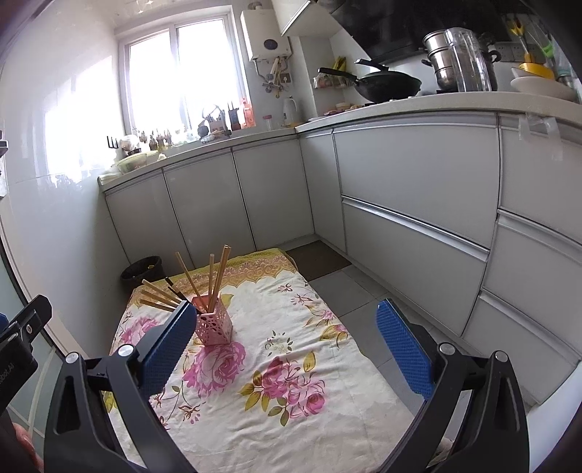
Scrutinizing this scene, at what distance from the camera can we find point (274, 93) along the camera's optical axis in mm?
1570

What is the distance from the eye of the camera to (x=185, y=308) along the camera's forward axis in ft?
0.331

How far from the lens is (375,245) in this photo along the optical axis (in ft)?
2.908

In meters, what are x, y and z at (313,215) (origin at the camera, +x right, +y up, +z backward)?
(0.172, 0.164, -1.428)

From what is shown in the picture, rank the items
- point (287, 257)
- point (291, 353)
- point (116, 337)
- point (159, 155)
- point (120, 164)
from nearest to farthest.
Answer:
point (291, 353), point (116, 337), point (287, 257), point (120, 164), point (159, 155)

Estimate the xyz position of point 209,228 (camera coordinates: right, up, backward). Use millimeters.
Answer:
(-450, 73, -1251)

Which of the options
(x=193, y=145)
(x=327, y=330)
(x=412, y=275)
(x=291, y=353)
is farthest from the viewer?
(x=193, y=145)

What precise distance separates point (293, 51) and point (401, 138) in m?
1.480

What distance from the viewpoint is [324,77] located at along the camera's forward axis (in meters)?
1.269

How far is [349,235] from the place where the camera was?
1077 millimetres

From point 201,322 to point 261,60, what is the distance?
191.1cm

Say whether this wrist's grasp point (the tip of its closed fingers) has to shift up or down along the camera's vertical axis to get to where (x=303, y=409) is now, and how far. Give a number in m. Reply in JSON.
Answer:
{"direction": "down", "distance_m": 0.239}

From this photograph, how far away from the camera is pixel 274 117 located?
5.341 feet

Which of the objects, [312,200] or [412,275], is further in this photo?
[312,200]

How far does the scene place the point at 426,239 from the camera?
0.606 meters

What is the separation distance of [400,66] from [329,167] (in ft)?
2.583

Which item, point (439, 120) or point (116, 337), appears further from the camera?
point (116, 337)

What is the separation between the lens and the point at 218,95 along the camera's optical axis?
1550mm

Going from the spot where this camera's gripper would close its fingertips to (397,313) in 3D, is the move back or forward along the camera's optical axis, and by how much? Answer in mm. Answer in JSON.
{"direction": "back", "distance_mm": 34}

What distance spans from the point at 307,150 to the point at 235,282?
860 millimetres

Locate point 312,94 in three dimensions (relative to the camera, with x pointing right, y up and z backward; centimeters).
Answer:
(18.7, 107.0, -138.8)

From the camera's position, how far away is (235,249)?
4.444ft

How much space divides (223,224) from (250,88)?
1172mm

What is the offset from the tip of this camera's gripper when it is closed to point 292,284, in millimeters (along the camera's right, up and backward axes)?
(15, -87, -503)

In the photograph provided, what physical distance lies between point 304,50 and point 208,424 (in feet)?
6.650

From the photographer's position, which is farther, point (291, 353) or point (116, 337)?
point (116, 337)

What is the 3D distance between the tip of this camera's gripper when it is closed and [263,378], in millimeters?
327
